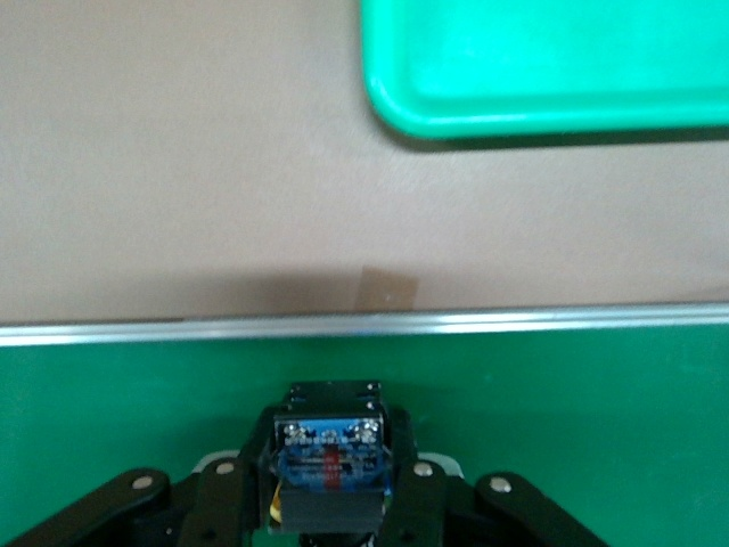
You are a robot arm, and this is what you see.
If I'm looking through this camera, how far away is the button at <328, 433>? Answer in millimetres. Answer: Estimated at 134 mm.
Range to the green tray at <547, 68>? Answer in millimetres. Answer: Its depth is about 210 mm.
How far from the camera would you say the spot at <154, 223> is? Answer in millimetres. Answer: The depth is 225 mm.
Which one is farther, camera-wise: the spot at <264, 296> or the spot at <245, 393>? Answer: The spot at <264, 296> lies farther out.
